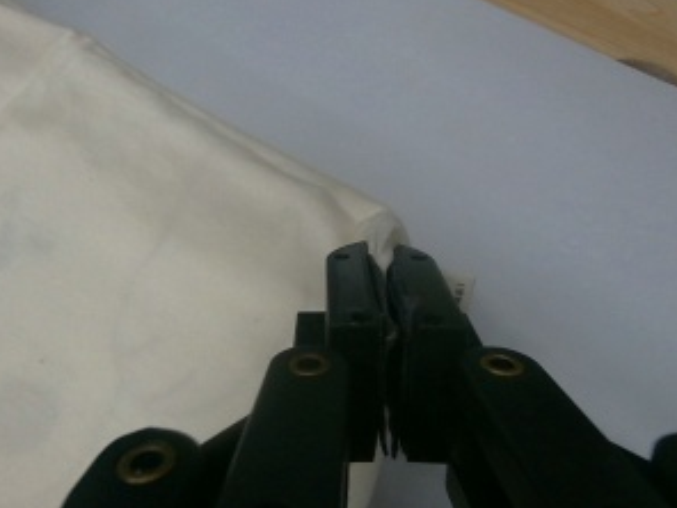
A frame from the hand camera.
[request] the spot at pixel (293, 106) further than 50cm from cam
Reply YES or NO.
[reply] NO
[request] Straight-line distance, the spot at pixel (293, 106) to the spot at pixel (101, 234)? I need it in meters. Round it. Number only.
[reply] 0.09
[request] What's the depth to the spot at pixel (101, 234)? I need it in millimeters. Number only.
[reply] 159
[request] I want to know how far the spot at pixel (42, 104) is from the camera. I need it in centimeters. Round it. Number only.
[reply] 18
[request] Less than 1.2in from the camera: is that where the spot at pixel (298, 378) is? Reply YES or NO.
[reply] NO
